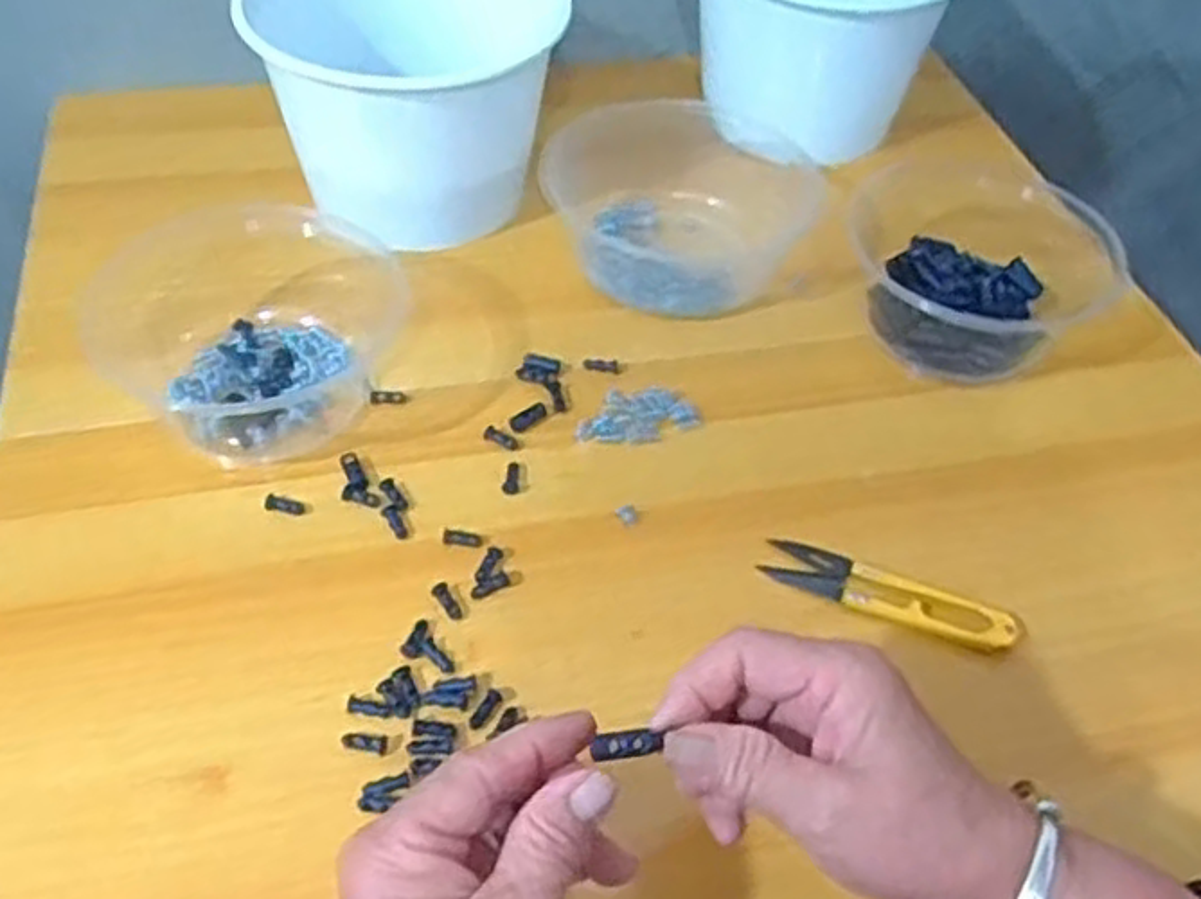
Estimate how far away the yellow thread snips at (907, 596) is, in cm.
45.3
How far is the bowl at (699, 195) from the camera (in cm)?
59.6
